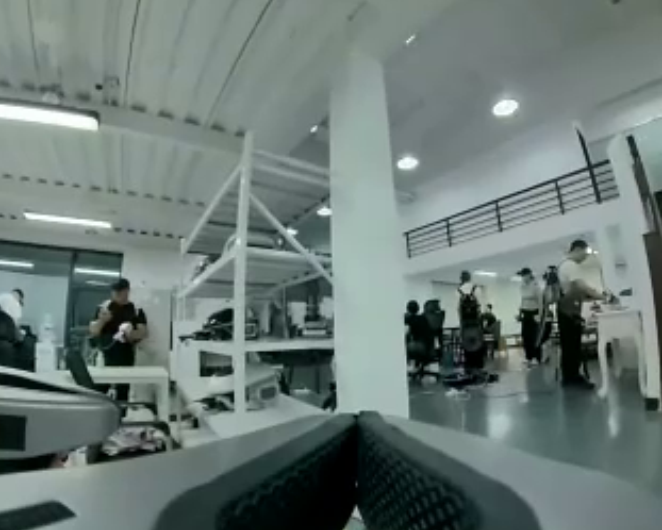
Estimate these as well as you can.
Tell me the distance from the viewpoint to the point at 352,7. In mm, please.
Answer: Roughly 1595 mm.
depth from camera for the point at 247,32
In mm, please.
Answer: The point at 247,32 sits about 1777 mm away.
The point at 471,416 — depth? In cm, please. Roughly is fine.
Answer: 239 cm or so.
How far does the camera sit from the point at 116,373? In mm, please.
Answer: Somewhere near 2335 mm.
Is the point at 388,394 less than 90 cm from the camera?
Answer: No.
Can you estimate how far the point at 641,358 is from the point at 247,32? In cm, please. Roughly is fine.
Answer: They're about 374 cm apart.
